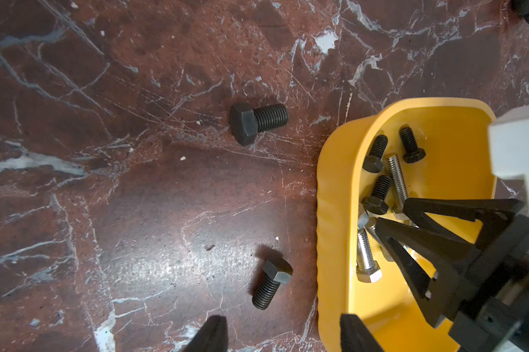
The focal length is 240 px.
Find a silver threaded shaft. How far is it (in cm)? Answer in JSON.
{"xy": [392, 161], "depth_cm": 22.6}
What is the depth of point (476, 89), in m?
0.279
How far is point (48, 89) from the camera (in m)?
0.129
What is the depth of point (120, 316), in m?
0.166
